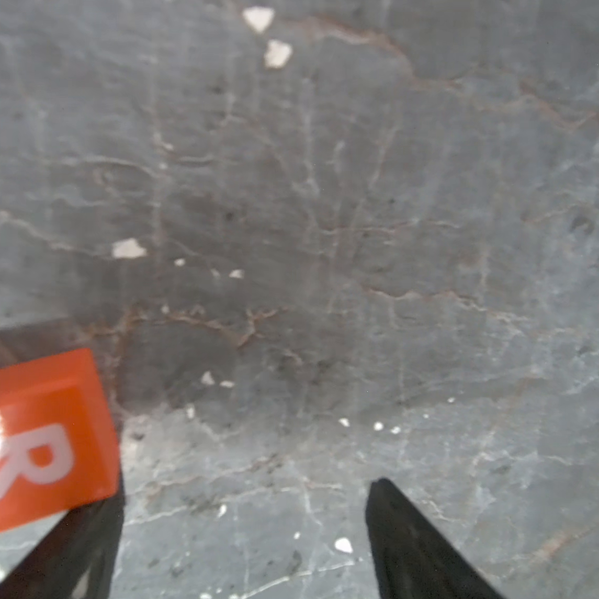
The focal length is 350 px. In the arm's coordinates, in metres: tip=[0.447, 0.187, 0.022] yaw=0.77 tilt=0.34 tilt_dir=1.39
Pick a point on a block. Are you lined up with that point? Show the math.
Block: pixel (15, 437)
Where the gripper would land: (244, 467)
Error right in the image ≈ -0.050 m
Error up in the image ≈ 0.029 m
Image right, in the arm's axes = (cos(yaw), sin(yaw)) = (cos(0.77), sin(0.77)) = (0.718, 0.696)
Image up, in the arm's axes = (-sin(yaw), cos(yaw)) = (-0.696, 0.718)
Move = error right * image right + error up * image up = -0.050 * (0.718, 0.696) + 0.029 * (-0.696, 0.718) = (-0.056, -0.014) m
New position = tip + move = (0.447, 0.187) + (-0.056, -0.014) = (0.391, 0.173) m
Length of the move = sqrt((-0.056)^2 + (-0.014)^2) = 0.058 m
Lined up (within 0.02 m)? 0.058 >= 0.02, so no
